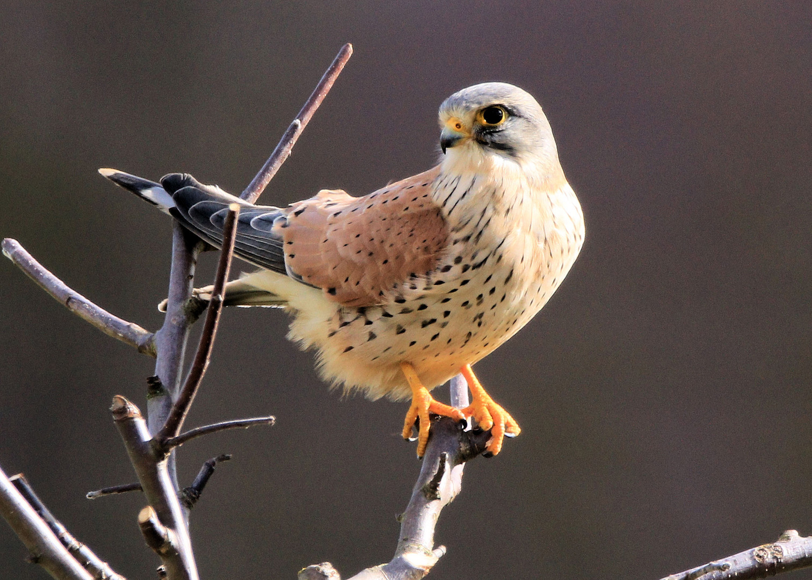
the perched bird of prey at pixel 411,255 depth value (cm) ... 47.4
